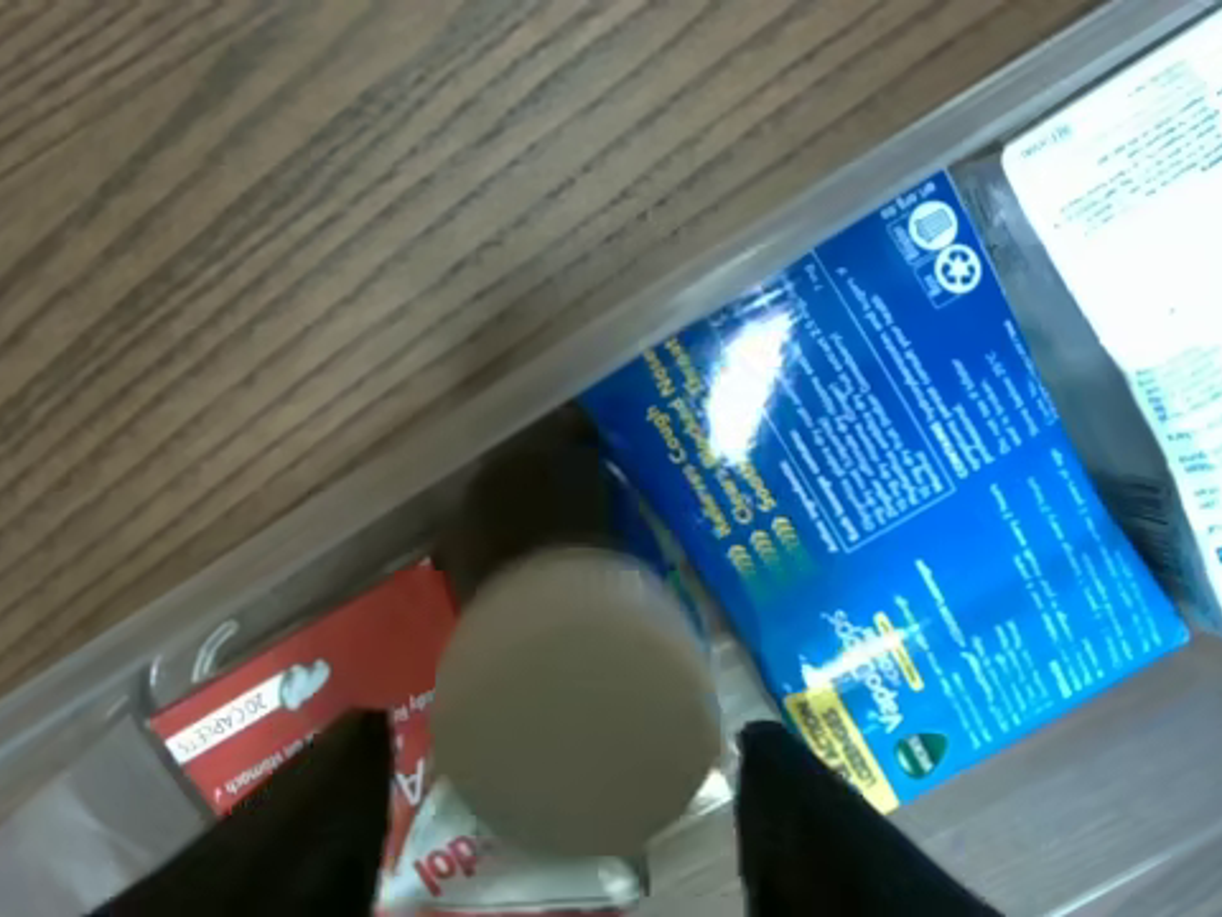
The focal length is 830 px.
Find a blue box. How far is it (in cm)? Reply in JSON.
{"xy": [831, 429], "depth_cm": 15.6}
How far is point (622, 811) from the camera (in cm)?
8.4
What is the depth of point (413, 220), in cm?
18.5
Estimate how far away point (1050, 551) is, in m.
0.16
